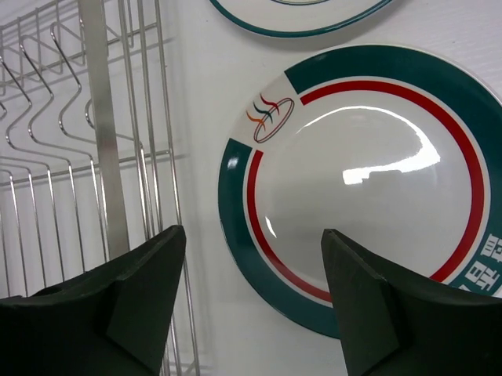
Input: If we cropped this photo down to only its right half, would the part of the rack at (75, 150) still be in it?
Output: no
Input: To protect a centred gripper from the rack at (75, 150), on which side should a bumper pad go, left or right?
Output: left
